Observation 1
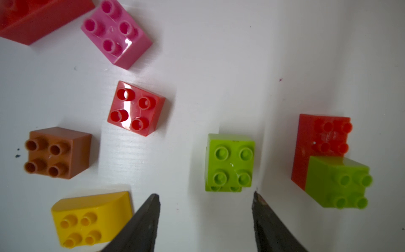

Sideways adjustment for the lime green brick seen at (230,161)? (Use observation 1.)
right: 19 mm
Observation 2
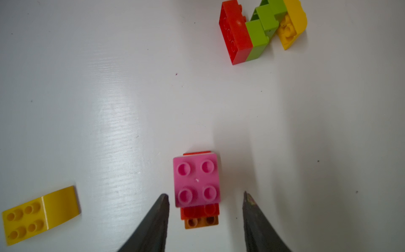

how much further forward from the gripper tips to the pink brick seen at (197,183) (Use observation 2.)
approx. 21 mm
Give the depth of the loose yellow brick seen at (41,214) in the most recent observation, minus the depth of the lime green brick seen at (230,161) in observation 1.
35 mm
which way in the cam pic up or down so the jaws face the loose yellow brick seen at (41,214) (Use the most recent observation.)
down
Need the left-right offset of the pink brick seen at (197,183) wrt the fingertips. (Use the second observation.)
left: 6 mm
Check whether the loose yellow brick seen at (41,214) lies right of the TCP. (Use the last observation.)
nope
